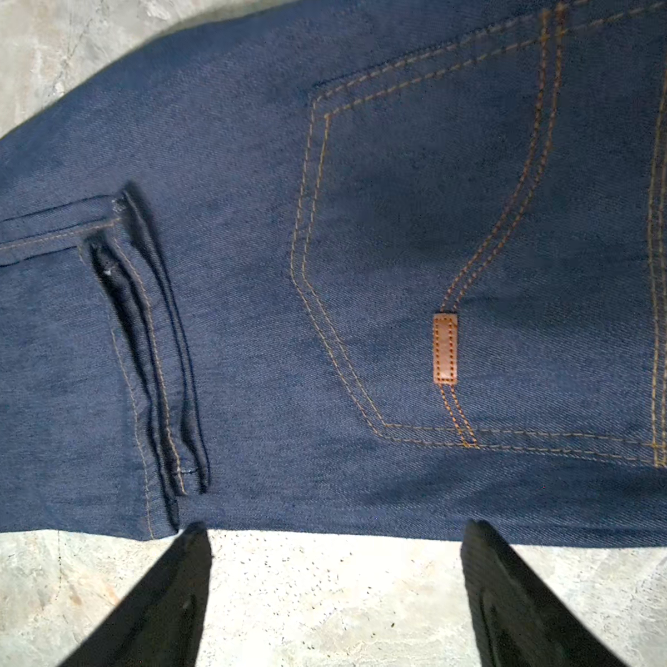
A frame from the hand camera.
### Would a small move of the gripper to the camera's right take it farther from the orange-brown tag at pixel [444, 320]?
no

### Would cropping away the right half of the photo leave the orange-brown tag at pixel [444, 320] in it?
no

